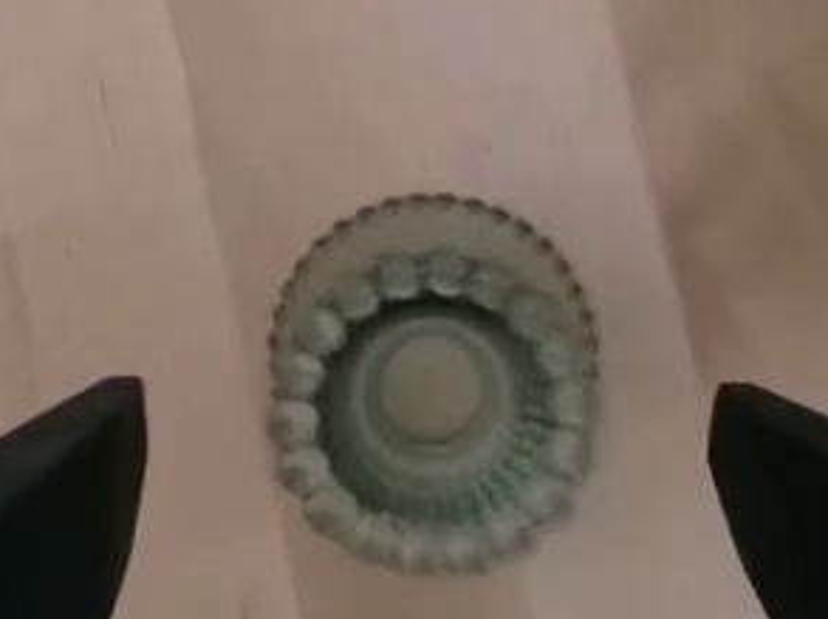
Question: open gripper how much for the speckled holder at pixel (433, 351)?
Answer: 6.8 cm

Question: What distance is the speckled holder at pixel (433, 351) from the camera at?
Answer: 19.0 cm

